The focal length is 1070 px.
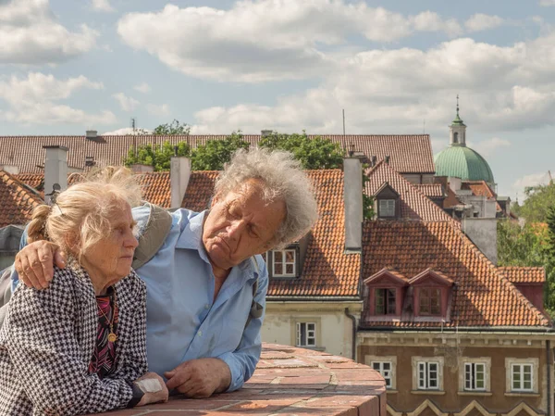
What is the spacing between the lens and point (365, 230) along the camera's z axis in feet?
110

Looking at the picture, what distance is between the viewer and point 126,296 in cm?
397

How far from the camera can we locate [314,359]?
5.82m

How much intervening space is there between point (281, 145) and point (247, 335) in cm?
4643

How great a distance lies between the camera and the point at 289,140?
171 feet

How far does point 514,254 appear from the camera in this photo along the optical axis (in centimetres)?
5266

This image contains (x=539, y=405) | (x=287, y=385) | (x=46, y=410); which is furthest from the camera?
(x=539, y=405)

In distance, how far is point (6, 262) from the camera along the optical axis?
6.01 metres

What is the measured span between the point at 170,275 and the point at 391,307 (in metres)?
27.7

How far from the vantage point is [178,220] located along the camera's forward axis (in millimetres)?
4648

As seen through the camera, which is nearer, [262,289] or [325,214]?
[262,289]

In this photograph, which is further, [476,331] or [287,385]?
[476,331]

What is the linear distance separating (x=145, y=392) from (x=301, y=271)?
27882mm

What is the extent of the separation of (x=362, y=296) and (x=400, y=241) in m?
2.63

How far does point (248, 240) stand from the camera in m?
4.53

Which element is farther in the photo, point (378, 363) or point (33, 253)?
point (378, 363)

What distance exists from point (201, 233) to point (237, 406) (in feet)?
2.98

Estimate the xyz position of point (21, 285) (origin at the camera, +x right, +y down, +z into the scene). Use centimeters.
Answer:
(-84, 25, 349)

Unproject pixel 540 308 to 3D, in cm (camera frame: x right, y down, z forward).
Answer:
(795, 305, 3225)

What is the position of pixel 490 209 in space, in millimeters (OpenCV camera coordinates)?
(12661, 110, 63375)

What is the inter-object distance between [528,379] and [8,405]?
92.7ft

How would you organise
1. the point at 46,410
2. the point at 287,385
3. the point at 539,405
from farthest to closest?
the point at 539,405
the point at 287,385
the point at 46,410

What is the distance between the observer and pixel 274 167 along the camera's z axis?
4535mm
